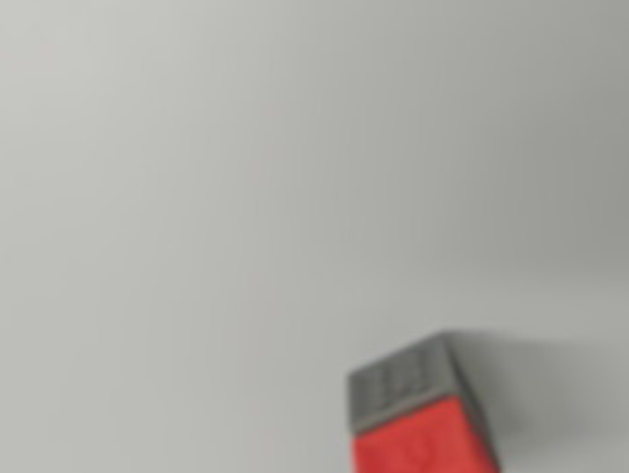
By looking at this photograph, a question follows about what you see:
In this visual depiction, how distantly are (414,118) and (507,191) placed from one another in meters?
0.06

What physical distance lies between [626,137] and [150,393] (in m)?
0.27

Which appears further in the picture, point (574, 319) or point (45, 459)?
point (45, 459)

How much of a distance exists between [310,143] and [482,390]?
0.16m

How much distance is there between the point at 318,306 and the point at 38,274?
0.465ft

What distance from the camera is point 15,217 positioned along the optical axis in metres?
0.44

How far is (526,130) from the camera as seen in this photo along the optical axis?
16.59 inches

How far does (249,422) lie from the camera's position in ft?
1.56

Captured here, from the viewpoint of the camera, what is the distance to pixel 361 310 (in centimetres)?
45.4

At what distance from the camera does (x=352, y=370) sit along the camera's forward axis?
1.525 feet

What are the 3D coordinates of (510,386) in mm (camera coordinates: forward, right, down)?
(465, 100, 77)

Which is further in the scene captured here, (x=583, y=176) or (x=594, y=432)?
(x=594, y=432)

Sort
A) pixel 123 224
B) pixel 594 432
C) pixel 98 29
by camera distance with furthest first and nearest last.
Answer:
pixel 594 432 > pixel 123 224 > pixel 98 29

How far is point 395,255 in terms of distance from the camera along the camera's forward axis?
17.47 inches

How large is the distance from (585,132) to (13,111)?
0.27 metres

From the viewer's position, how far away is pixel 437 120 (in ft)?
1.38

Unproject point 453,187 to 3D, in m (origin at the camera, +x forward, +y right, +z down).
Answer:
(0.432, 0.067, -0.024)

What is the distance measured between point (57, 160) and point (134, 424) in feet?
0.48

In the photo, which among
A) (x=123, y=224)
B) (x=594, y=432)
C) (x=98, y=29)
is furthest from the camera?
(x=594, y=432)

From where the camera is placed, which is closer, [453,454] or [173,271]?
[453,454]

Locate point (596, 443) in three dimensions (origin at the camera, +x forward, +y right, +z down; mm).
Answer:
(474, 146, 107)

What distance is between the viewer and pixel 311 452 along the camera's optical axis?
18.95 inches

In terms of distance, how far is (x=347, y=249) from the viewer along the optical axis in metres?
0.44
